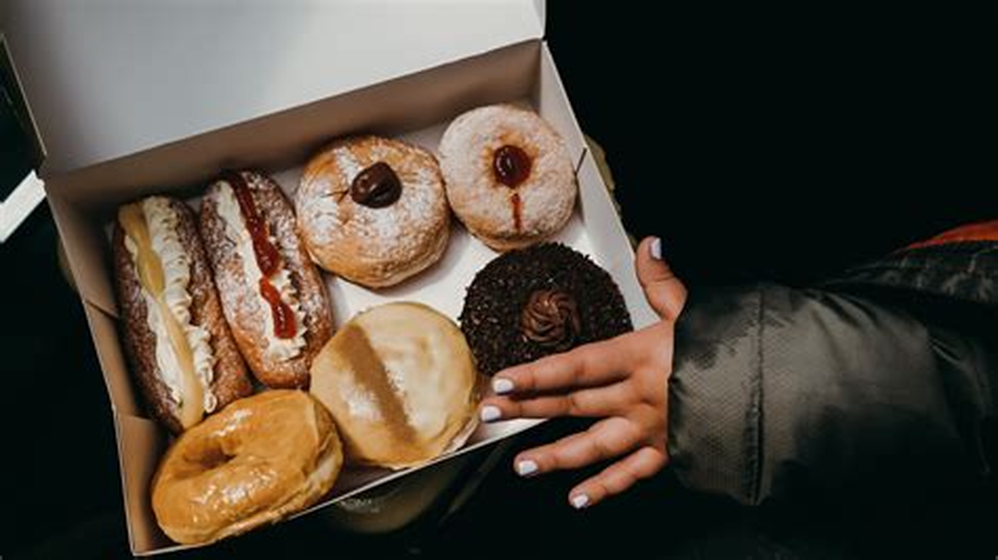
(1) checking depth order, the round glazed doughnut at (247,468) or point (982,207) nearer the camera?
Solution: Looks like the round glazed doughnut at (247,468).
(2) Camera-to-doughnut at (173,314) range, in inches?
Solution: It's 27 inches away.
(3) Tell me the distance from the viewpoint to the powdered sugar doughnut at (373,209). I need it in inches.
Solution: Depth: 28 inches.
